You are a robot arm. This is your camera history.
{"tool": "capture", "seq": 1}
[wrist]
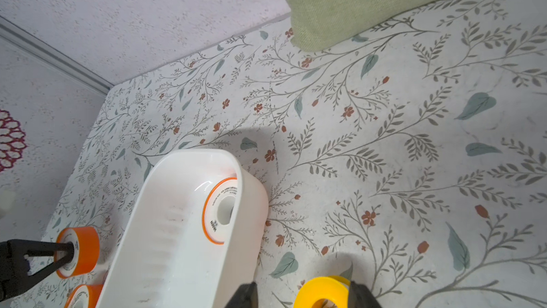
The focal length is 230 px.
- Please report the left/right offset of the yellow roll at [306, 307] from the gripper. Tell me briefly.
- 0.004 m to the right or so.
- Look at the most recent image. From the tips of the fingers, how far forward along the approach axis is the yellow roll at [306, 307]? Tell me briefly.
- Approximately 0.059 m.
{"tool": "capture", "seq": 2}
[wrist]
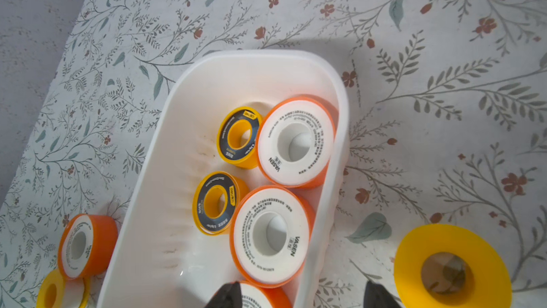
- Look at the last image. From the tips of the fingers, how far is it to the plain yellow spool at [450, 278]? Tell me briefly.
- My estimate: 0.116 m.
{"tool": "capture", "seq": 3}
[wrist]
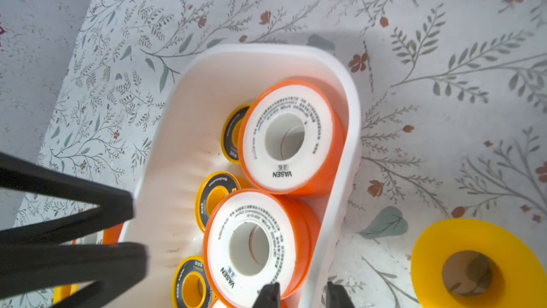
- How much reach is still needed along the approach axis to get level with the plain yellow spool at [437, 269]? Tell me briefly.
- Approx. 0.027 m.
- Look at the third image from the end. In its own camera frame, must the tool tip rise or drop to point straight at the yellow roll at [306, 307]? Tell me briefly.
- Should be down.
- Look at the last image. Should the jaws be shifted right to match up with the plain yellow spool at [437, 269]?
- Yes
